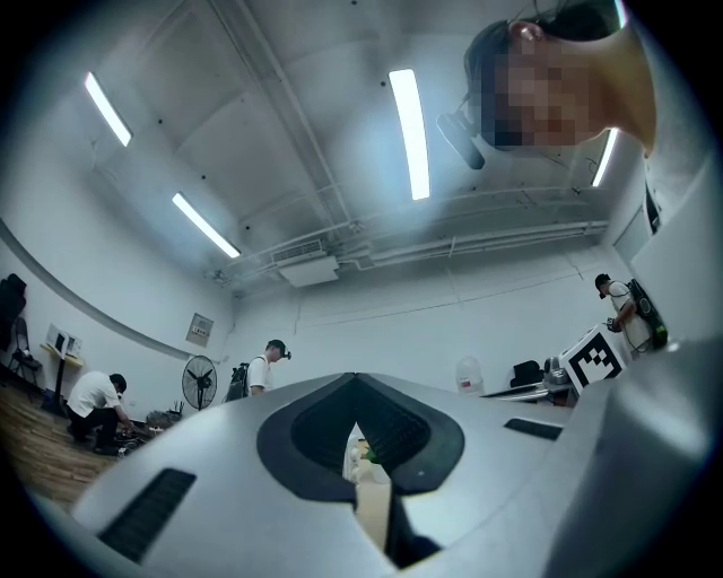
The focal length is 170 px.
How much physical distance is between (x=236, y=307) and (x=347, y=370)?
3129 millimetres

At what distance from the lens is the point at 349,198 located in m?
2.358

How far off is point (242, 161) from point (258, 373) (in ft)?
8.310

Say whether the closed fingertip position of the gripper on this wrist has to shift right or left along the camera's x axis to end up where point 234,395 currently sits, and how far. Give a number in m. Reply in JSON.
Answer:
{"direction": "left", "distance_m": 1.108}

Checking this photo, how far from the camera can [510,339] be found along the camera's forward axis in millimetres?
1801

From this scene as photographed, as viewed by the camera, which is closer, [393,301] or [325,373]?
[325,373]

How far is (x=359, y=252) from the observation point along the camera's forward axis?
2.481m

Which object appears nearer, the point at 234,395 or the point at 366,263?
the point at 234,395

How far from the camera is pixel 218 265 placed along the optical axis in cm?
290.7

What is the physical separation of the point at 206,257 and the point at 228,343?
1.876 metres

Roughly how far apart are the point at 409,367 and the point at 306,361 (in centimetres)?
153.1

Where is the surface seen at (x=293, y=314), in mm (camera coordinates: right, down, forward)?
(-1221, 478, 3010)

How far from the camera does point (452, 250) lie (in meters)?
2.176

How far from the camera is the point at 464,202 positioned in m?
2.422

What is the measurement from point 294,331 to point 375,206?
97.98 inches

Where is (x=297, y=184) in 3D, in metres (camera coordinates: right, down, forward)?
(-0.849, -1.444, 2.061)

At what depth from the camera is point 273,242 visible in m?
2.850

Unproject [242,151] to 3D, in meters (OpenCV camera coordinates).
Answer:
(-1.474, -1.733, 1.539)

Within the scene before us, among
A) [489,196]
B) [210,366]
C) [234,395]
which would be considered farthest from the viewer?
[489,196]

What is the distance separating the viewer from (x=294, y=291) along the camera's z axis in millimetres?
3302

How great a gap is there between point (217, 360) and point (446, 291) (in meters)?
4.576

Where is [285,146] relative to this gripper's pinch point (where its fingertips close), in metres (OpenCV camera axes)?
(-0.824, -1.633, 1.353)

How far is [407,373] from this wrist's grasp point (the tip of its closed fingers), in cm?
225.6

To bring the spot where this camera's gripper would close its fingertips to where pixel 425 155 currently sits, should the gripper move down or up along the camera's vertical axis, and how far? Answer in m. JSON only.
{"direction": "up", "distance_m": 1.259}

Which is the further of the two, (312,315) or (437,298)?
(312,315)

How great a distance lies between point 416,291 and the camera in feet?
8.450

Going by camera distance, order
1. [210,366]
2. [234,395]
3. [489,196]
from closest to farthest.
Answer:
[234,395] < [210,366] < [489,196]
